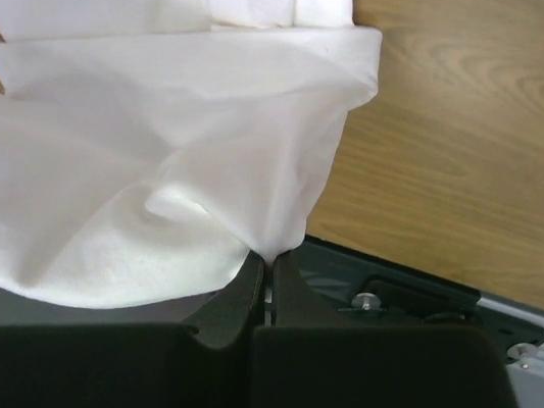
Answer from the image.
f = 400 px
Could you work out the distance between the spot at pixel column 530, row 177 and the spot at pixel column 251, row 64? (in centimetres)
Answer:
22.1
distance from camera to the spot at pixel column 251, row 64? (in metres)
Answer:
0.250
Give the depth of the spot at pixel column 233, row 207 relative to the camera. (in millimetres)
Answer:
136
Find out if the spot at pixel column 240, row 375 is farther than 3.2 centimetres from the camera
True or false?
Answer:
true
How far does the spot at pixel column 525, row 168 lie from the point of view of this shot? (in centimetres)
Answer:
28.6
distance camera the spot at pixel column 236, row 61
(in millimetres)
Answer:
252
